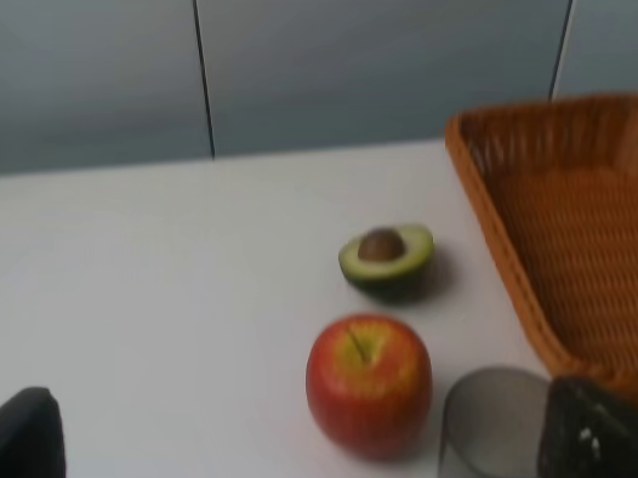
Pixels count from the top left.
**Question:** The red apple @ (368, 386) must be brought in line with the gripper. Does it move left or right in the image?
1: right
2: left
**Answer:** 2: left

**Question:** As pictured, are the gripper fingers to the left or the right of the avocado @ (386, 259)?
1: right
2: left
**Answer:** 2: left

